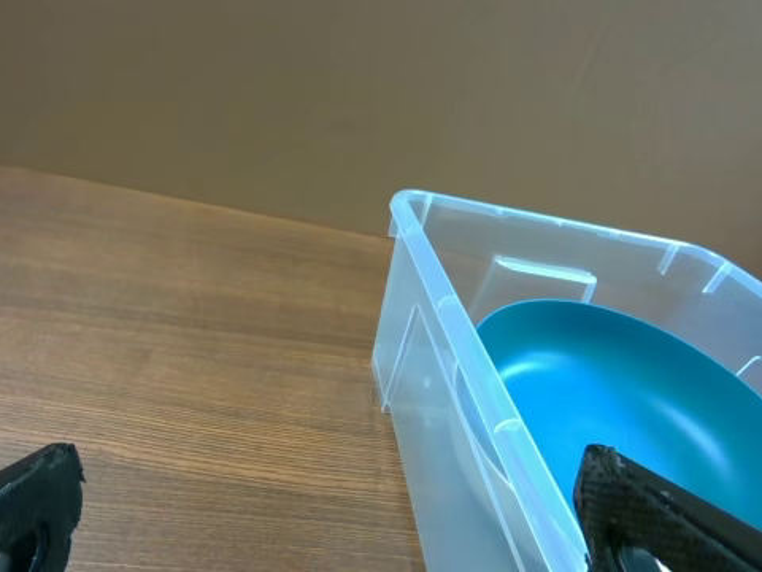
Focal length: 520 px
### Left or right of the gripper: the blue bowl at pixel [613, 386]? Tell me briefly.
Right, that's it.

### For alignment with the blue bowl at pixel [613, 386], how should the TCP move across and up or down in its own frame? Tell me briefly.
Move 20.3cm right and 15.4cm down.

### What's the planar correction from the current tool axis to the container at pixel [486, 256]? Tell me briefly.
The gripper should go 11.9cm right and 8.1cm down.

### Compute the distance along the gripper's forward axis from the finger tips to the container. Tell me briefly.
Roughly 29.6cm.

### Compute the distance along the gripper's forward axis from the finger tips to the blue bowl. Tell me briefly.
Estimated 22.9cm.

